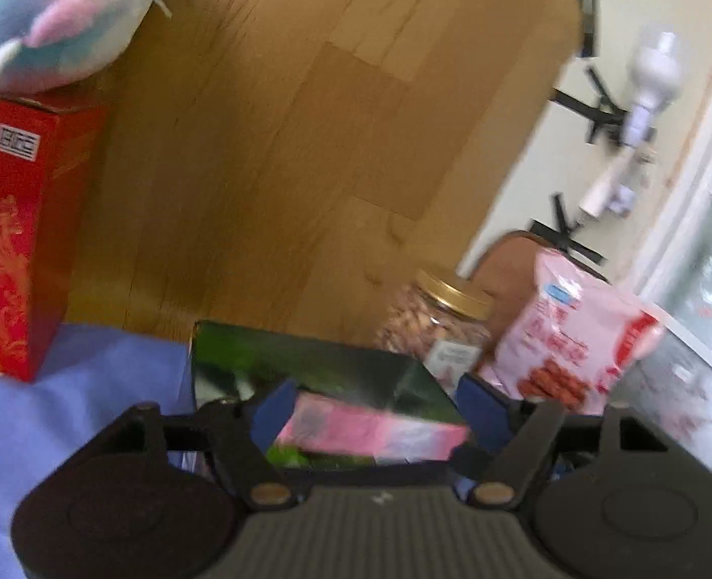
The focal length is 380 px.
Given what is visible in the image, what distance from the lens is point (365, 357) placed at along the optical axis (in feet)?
1.057

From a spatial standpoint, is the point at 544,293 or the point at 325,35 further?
the point at 544,293

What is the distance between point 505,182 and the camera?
411mm

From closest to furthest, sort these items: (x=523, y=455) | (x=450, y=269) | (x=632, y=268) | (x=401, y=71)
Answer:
(x=523, y=455) → (x=401, y=71) → (x=450, y=269) → (x=632, y=268)

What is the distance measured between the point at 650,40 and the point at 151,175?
22.07 inches

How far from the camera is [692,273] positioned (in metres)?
0.503

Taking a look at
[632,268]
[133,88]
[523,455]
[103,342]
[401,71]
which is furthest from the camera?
[632,268]

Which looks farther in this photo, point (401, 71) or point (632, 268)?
point (632, 268)

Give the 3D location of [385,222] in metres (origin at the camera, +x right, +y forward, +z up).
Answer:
(0.031, 0.391, 0.069)

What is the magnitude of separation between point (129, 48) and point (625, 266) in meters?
0.824

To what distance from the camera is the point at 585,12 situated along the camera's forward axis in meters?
0.310

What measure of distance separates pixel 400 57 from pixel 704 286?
66.4 centimetres

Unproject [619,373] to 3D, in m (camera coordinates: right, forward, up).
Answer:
(0.374, 0.436, -0.121)

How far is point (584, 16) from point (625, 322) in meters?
0.420

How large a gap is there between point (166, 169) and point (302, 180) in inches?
5.00

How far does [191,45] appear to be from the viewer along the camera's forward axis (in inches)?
9.45

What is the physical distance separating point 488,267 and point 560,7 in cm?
34.8

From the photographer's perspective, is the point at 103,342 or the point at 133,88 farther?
the point at 103,342

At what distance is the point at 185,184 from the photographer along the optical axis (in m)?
0.304

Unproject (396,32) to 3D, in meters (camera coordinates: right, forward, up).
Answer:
(0.032, 0.279, 0.228)

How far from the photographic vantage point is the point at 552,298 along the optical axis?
1.496ft

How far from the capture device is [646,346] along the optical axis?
17.16 inches

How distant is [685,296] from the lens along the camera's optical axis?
0.511 m
